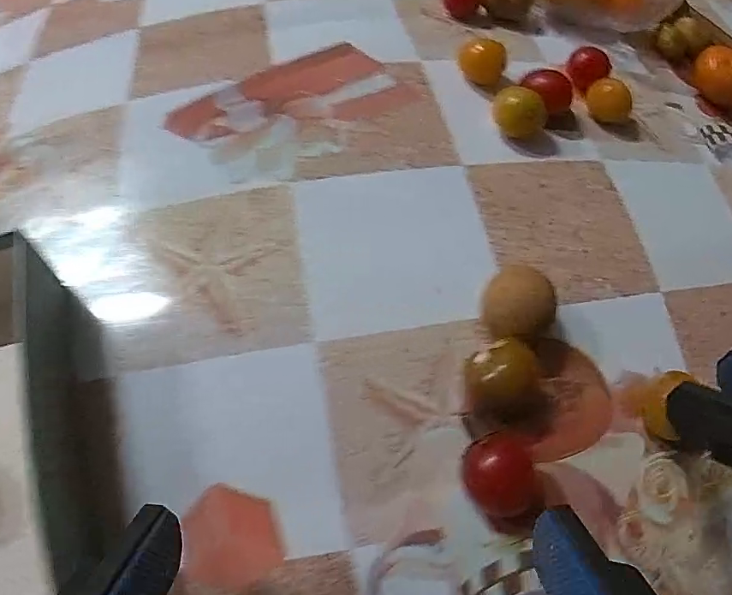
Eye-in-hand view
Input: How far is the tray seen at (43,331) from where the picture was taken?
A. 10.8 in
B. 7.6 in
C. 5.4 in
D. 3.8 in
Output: C
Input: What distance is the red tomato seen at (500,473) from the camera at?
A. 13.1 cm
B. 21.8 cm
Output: A
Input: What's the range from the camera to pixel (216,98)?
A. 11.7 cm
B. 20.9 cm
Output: B
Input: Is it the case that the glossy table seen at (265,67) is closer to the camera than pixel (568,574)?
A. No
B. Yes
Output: A
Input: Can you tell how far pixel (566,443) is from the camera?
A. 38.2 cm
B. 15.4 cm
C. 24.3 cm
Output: B
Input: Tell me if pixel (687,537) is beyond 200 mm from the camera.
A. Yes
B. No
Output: B
